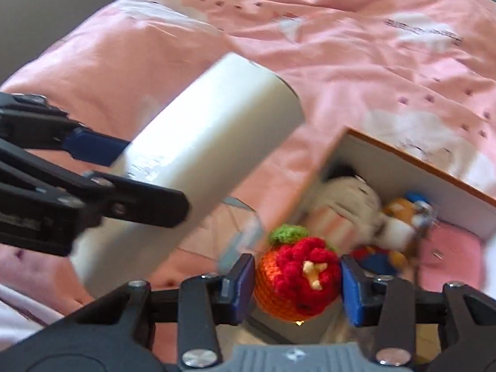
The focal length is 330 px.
Input: How far away does the pink wallet at pixel column 451, row 252 sit from the point where this was shot? Answer in a sentence.
Output: Its depth is about 329 mm.
Input: How far away does the crocheted fruit sit from the point where this was shot? Answer in a sentence.
Output: Its depth is about 129 mm.
Input: With the gripper opened to 20 mm, will the crocheted fruit fit between the fingers? Reply YES or NO.
Output: NO
